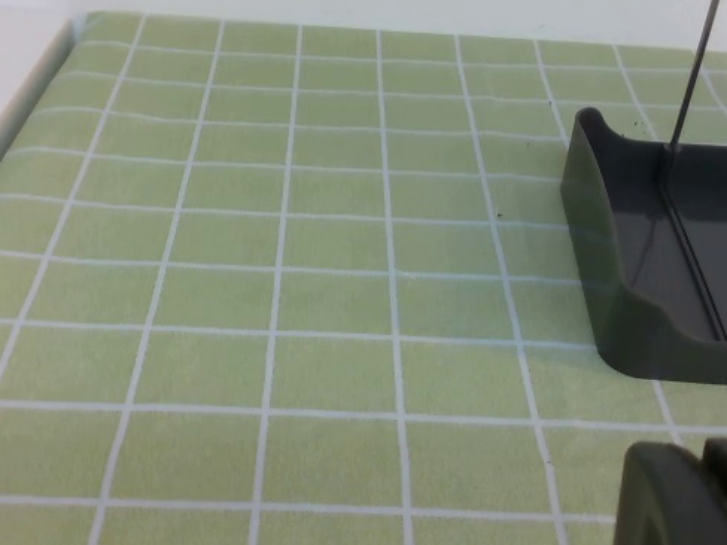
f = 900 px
In this image, pixel [246, 152] is behind pixel [574, 308] by roughly 8 cm.
Depth comparison of pixel [268, 139] and pixel [592, 419]: the farther is pixel [268, 139].
Subtracting the depth of pixel [709, 356] from that of pixel [556, 222] gives 10 cm.
In camera coordinates, pixel [327, 307] has a depth of 38 cm.
The 3D distance between pixel [574, 308] and pixel [709, 356] comes to 6 cm.
